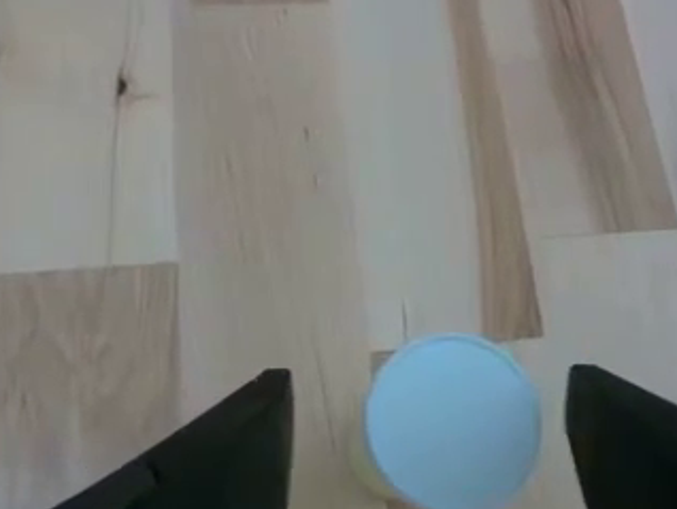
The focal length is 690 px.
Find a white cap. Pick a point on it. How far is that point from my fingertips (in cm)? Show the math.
Where the fingertips would meet: pixel (430, 401), depth ≈ 11.0 cm
White cap: pixel (456, 429), depth ≈ 9.9 cm
Forward = object depth - fingertip depth = 9.9 - 11.0 = -1.1 cm
Right of the fingertips ≈ 0.3 cm
Down from the fingertips ≈ 0.2 cm
Distance = √(forward² + right² + down²) = √((-1.1)² + 0.3² + 0.2²) = 1.2 cm
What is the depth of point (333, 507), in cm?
15.3
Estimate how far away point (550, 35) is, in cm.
19.8
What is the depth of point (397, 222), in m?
0.175
